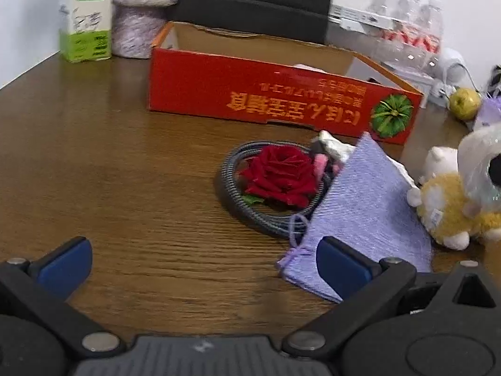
Q: If the lavender woven fabric pouch gets towed away from the middle of the image, which side goes last, right or left?
A: left
Q: In standard pixel coordinates, does the red rose seen at (281,173) have a smaller x-coordinate than the lavender woven fabric pouch?
A: yes
